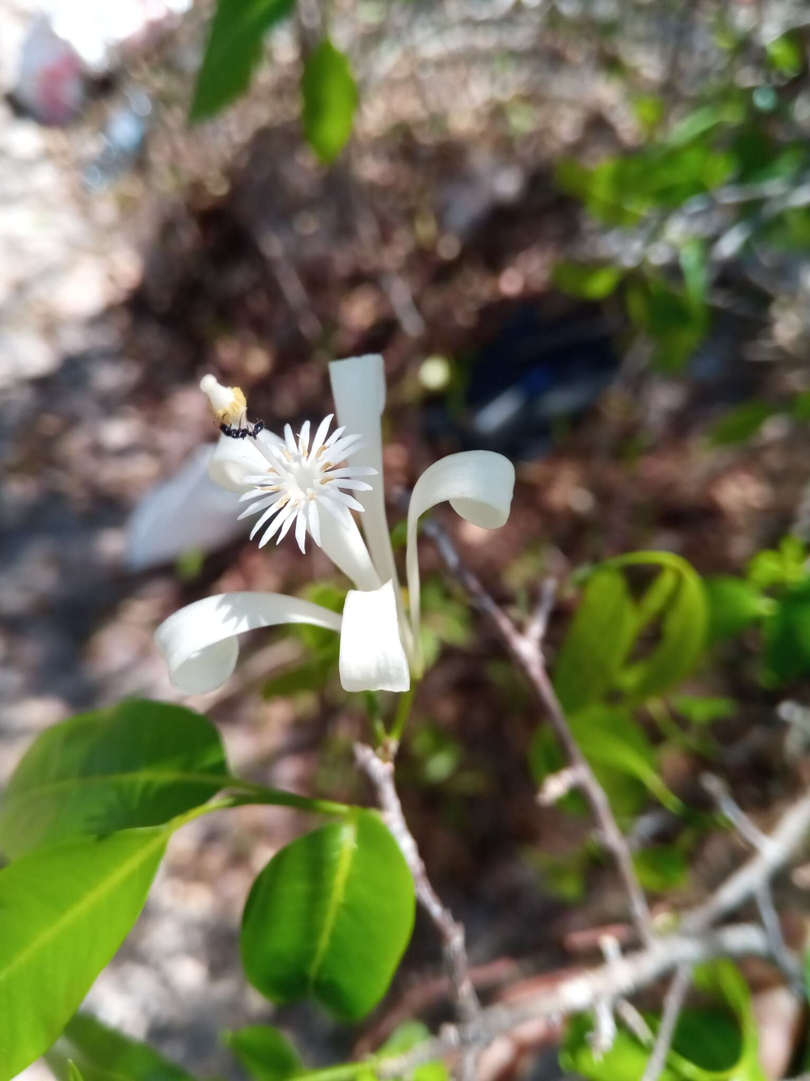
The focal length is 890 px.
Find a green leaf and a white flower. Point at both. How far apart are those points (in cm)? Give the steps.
Green leaf: pixel (330, 917), depth ≈ 11.7 cm
White flower: pixel (299, 504), depth ≈ 12.0 cm
Difference across the image ≈ 5.5 cm
Depth difference = 12.0 − 11.7 = 0.3 cm
Straight-line distance = √(difference across the image² + depth difference²) = √(5.5² + 0.3²) = 5.5 cm
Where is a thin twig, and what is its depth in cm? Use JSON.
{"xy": [556, 720], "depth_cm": 14.3}
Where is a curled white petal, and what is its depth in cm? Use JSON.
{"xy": [466, 496], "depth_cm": 10.5}
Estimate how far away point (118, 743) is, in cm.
13.2
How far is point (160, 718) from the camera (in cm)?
13.4
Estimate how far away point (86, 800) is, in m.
0.128
